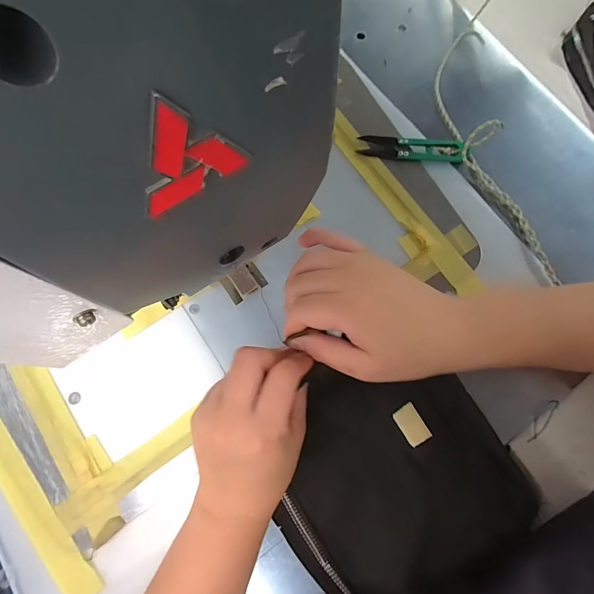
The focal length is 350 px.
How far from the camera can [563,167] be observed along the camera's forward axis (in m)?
0.347

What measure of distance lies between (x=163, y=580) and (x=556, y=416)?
324mm

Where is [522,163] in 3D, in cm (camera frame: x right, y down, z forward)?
(22.5, -13.3, 35.4)

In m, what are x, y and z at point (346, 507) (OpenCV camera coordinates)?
(0.037, 0.160, 0.269)

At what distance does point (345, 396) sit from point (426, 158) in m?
0.239

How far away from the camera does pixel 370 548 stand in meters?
0.260

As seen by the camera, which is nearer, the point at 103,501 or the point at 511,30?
the point at 103,501

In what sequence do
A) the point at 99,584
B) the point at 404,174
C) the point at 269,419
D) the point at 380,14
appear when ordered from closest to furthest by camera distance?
1. the point at 269,419
2. the point at 99,584
3. the point at 404,174
4. the point at 380,14

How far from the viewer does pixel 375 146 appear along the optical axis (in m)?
0.344

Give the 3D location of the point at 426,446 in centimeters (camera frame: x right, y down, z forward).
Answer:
(10.1, 11.7, 27.7)

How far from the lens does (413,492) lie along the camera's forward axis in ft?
0.887

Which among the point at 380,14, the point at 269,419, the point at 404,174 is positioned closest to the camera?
the point at 269,419

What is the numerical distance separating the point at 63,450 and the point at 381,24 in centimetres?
50.9

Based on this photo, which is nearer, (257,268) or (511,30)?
(257,268)

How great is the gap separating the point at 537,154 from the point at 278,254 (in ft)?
0.910

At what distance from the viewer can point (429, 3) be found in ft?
1.293

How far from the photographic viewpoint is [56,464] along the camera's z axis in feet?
0.880

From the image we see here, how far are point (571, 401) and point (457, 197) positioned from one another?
0.677ft

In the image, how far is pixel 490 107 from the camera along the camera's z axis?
1.172ft

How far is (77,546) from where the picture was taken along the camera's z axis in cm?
25.6

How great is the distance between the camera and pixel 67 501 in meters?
0.262

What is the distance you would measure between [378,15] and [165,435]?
475 millimetres

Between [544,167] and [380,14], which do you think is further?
[380,14]
